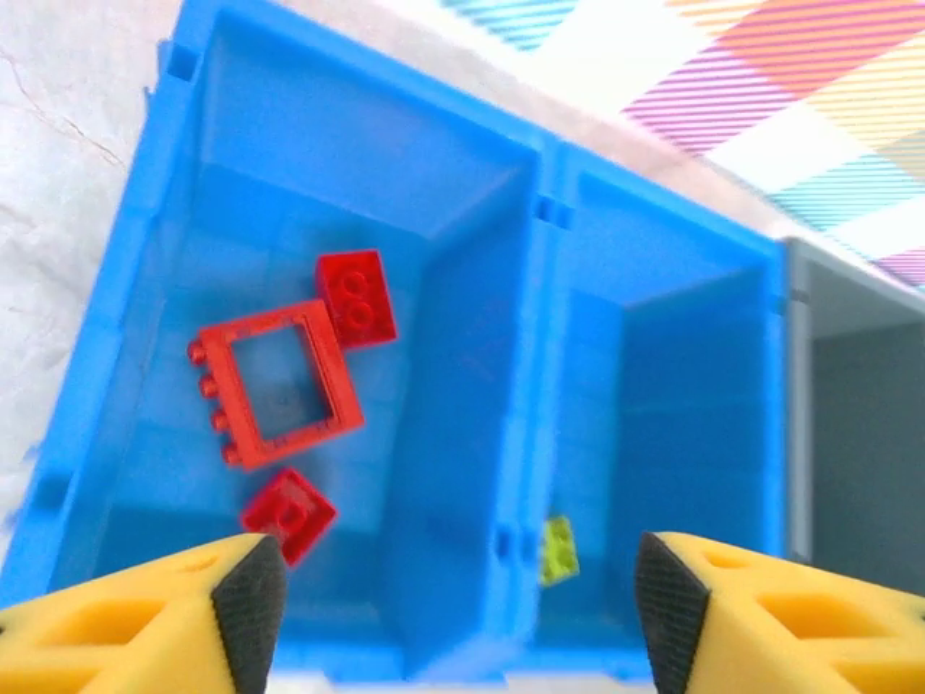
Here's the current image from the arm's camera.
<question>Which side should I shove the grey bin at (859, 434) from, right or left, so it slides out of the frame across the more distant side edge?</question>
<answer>Right.</answer>
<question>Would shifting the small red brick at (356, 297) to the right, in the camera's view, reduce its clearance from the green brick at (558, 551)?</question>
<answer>Yes.</answer>
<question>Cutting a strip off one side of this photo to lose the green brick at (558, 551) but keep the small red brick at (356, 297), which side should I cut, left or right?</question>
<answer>Right.</answer>
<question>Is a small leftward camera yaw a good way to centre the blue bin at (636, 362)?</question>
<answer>No.</answer>
